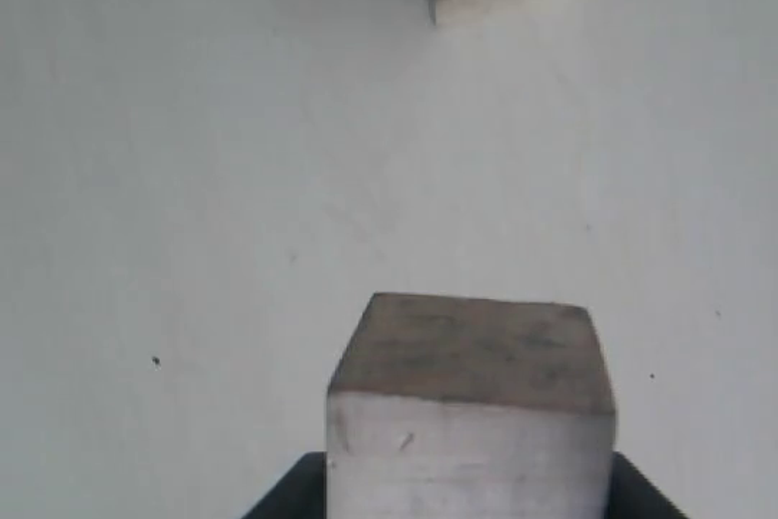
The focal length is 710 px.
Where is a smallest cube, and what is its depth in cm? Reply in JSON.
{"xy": [468, 467], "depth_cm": 9.2}
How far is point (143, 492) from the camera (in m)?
0.255
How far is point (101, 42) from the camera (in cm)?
22.1
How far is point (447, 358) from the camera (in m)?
0.100
